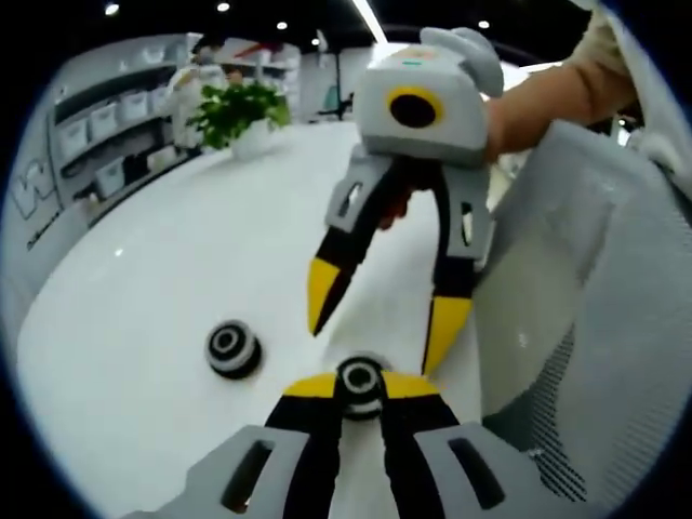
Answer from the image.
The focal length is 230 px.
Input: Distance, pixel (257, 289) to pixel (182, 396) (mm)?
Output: 123 millimetres
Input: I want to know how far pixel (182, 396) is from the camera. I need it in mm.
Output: 117 millimetres
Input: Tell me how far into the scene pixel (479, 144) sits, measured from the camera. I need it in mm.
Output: 96 millimetres
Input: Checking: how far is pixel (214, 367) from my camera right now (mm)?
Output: 126 millimetres
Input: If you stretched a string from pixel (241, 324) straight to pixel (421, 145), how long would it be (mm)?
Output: 169 millimetres
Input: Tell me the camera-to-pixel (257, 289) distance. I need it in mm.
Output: 205 millimetres
